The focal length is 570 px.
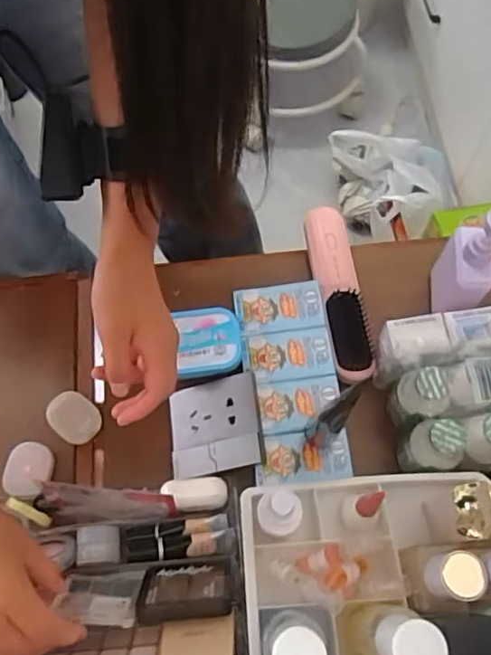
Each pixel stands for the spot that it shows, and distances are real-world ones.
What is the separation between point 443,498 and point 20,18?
552mm

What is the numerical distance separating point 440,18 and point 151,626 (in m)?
1.236

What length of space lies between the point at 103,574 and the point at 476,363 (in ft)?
1.160

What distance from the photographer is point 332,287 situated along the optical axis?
0.575 metres

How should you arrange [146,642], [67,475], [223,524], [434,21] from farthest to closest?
1. [434,21]
2. [67,475]
3. [223,524]
4. [146,642]

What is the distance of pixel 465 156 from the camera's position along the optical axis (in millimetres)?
1101

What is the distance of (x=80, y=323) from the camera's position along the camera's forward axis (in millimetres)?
602

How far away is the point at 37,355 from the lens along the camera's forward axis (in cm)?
58.7

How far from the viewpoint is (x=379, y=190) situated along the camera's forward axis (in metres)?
1.172

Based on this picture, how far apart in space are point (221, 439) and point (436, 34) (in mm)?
1079

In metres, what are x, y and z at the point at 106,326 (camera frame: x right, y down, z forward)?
(-0.103, -0.001, 0.421)

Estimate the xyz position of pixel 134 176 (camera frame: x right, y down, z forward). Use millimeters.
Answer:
(-75, -101, 386)

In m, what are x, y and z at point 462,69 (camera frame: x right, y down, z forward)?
(0.405, -0.481, 1.085)

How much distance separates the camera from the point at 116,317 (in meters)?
0.416

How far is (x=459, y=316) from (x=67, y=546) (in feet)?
1.293

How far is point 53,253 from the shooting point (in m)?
0.709

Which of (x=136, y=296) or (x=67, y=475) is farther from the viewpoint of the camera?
(x=67, y=475)

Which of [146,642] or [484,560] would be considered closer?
[484,560]

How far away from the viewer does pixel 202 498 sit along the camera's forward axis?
49.8 cm

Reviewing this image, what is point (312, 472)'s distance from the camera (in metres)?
0.499

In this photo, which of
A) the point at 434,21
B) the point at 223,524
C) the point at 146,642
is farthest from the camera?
the point at 434,21

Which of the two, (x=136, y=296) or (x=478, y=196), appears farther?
(x=478, y=196)

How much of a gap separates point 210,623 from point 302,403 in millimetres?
203
